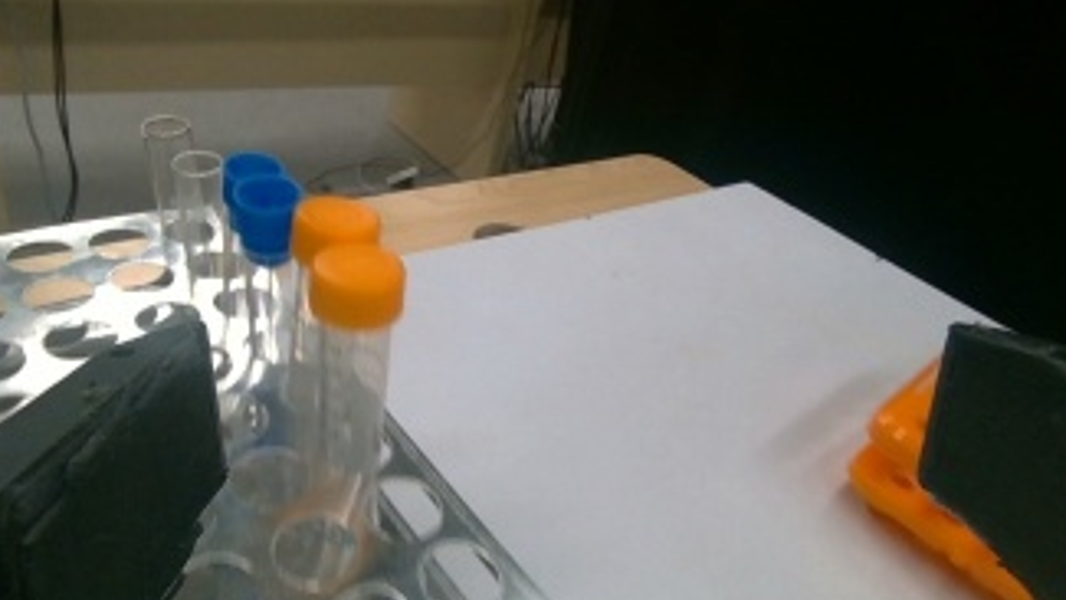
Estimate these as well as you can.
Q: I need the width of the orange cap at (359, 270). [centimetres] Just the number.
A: 1.9
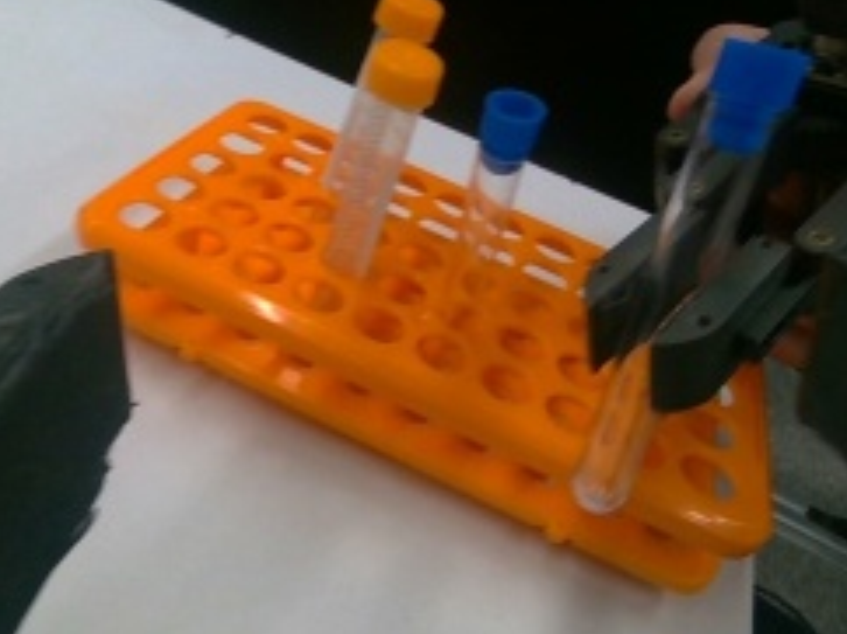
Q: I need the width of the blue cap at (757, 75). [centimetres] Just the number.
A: 1.5
